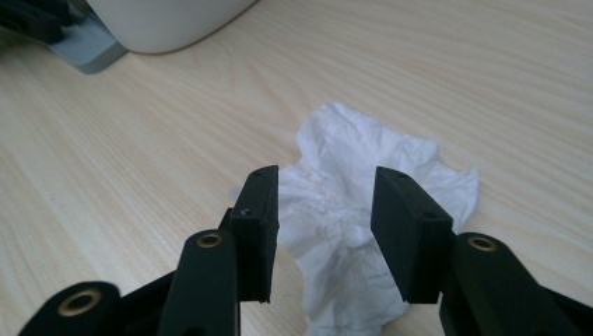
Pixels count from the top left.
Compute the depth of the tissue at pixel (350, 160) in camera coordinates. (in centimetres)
It's 16 centimeters away.
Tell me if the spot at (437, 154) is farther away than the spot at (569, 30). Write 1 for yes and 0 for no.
0
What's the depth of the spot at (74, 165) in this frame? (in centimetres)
About 19 centimeters from the camera.
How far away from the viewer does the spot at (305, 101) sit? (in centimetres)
Looks like 20 centimeters.
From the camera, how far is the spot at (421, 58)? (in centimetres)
I'd say 21 centimeters.
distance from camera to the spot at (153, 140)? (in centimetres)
Somewhere near 19 centimeters.
